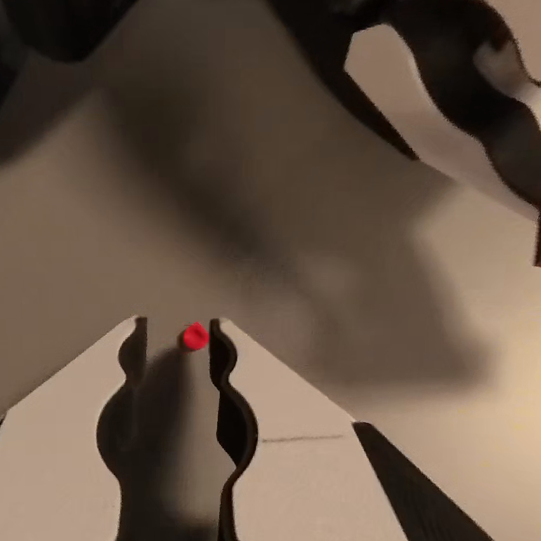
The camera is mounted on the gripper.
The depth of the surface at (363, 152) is 20 centimeters.
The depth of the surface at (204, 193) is 19 centimeters.
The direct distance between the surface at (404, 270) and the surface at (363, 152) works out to 5 centimeters.
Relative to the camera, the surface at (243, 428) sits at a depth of 9 centimeters.
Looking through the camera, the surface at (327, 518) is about 7 centimeters away.
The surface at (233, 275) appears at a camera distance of 18 centimeters.
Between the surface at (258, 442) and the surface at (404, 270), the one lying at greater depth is the surface at (404, 270).
